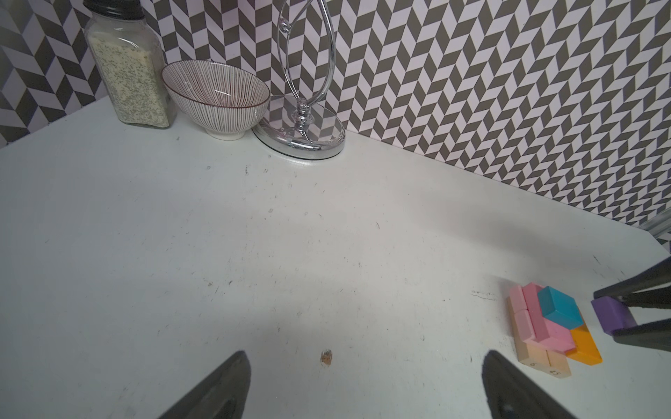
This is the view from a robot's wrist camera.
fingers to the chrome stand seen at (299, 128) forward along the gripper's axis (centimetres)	32
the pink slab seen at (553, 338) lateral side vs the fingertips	right
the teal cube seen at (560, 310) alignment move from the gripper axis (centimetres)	20 right and 8 down
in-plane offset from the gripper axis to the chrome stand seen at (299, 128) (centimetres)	9 left and 5 up
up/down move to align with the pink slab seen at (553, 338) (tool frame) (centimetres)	10 down
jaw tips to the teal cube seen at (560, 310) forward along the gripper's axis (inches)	4
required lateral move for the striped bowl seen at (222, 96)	left
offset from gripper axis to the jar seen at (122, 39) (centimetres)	23 left and 14 up
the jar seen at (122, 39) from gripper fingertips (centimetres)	35
